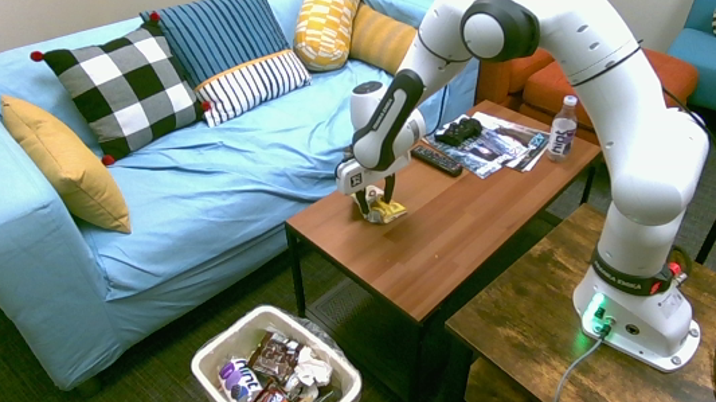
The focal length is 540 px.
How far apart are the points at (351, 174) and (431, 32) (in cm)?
42.3
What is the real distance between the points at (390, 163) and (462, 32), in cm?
30.6
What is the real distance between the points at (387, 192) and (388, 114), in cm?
39.1
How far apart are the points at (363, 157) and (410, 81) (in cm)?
20.5
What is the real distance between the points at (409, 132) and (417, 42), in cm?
20.8
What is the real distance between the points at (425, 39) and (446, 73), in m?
0.071
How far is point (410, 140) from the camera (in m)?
1.109
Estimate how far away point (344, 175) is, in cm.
121.6
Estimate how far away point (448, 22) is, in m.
0.894
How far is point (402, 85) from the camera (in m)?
0.971
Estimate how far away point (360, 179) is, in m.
1.252
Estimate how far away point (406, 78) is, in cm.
96.3
